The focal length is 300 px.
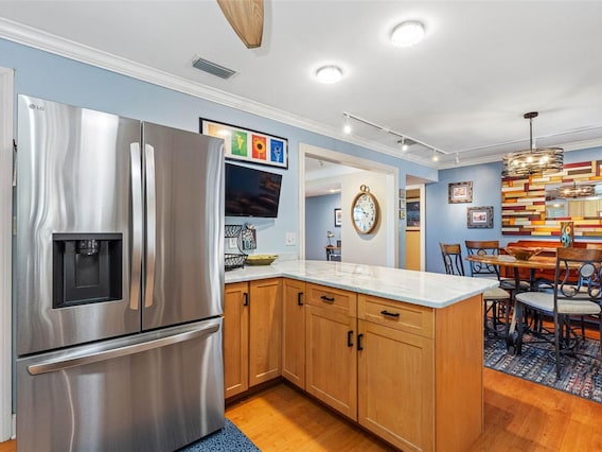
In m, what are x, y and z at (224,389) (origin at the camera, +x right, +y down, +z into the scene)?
(-0.48, 1.04, 1.95)

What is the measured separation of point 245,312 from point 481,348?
154cm

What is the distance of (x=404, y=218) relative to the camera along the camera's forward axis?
4.75 m

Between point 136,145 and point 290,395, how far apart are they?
2.01 m

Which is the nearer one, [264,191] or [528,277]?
[264,191]

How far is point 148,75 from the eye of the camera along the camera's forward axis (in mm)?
2373

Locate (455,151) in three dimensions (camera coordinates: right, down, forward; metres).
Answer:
(2.36, -1.14, 4.58)

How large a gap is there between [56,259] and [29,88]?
4.18 ft

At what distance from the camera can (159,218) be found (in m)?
1.66

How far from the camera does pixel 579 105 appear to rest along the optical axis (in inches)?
113

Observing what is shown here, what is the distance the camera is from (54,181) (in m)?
1.40

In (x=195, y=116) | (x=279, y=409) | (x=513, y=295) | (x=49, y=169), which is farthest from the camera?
(x=513, y=295)

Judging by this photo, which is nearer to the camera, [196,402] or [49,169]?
[49,169]

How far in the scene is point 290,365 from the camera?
2.32 m

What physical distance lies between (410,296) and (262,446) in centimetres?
125

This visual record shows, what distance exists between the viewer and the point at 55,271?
142cm

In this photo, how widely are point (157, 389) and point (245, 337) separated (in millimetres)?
662

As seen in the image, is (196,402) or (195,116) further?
(195,116)

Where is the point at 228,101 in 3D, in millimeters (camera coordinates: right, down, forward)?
(-658, -1137, 2795)

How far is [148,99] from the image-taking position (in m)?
2.40

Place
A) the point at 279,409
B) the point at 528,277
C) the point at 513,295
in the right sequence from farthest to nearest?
1. the point at 528,277
2. the point at 513,295
3. the point at 279,409

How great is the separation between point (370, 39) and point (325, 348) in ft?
6.65

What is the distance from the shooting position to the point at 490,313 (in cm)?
448
